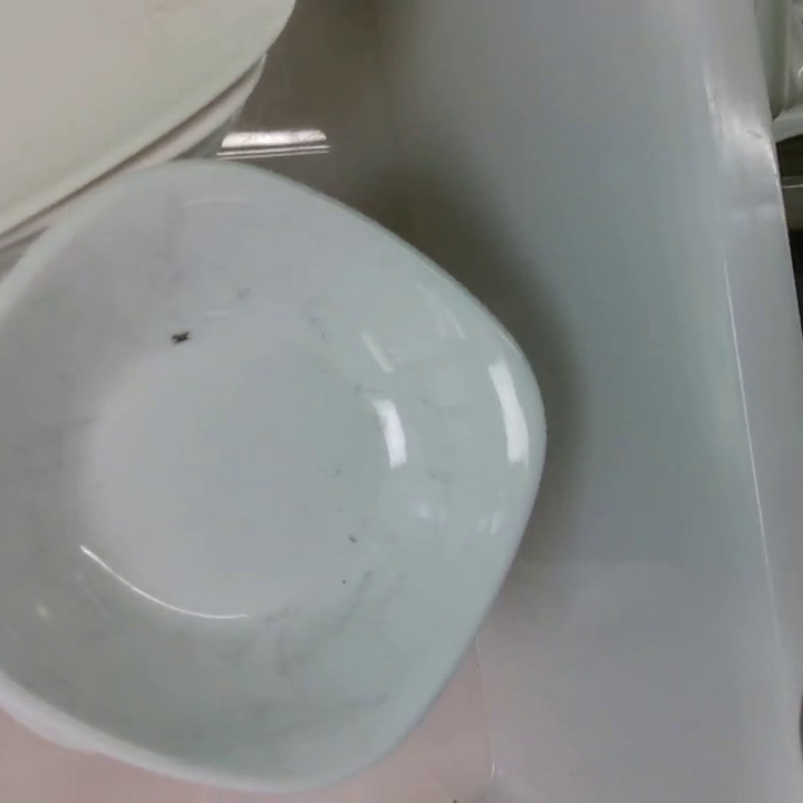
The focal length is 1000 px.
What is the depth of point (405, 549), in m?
0.249
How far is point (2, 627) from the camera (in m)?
0.204
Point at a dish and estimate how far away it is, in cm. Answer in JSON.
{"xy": [220, 483], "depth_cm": 24.0}
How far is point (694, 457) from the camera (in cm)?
22.8
